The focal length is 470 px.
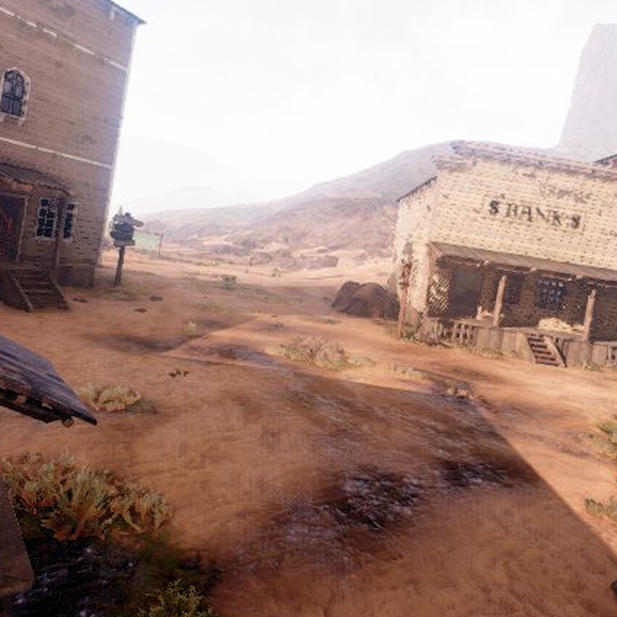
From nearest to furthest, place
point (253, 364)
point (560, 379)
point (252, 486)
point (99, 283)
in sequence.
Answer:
1. point (252, 486)
2. point (253, 364)
3. point (560, 379)
4. point (99, 283)

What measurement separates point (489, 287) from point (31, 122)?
1927 cm

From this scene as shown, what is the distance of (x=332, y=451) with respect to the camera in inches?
302

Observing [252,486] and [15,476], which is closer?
[15,476]

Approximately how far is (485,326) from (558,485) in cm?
1237

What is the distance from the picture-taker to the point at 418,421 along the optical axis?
9563mm

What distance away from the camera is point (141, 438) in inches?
283

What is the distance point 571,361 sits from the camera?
19217 mm

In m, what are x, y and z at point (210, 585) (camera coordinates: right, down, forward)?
(-0.85, 2.45, 4.62)

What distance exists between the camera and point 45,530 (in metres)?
5.12

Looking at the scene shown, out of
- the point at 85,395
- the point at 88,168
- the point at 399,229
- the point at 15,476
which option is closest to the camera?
the point at 15,476

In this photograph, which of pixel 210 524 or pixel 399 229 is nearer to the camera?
pixel 210 524

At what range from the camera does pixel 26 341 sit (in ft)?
37.1

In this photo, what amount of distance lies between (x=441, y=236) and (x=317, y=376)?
11868mm

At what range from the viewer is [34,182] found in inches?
580

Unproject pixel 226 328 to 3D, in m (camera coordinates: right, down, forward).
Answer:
(-2.66, 0.55, 16.04)

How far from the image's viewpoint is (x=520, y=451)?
8683 millimetres

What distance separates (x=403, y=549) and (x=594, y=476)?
460 cm

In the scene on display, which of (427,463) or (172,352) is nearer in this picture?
(427,463)

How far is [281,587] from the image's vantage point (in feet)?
15.4

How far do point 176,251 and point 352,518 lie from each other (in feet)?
181

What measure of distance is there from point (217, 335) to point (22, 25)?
480 inches

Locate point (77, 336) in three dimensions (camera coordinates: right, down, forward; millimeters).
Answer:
(-5642, 606, 12291)
